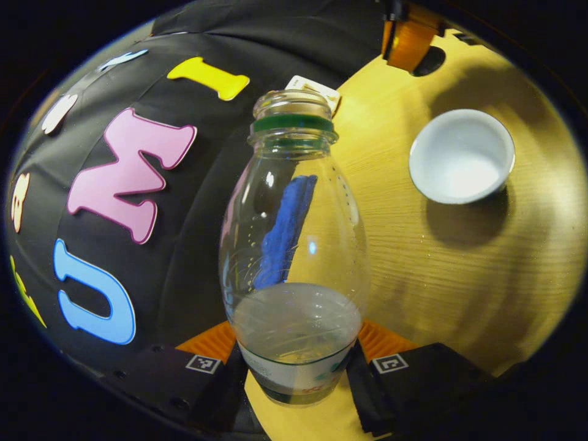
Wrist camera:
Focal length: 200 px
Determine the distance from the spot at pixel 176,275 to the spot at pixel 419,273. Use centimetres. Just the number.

51

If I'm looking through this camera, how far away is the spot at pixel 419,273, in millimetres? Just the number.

149

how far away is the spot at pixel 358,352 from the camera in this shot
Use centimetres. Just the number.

8

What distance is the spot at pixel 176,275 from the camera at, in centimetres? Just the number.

42

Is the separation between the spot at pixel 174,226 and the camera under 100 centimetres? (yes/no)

Yes

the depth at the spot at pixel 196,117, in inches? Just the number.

18

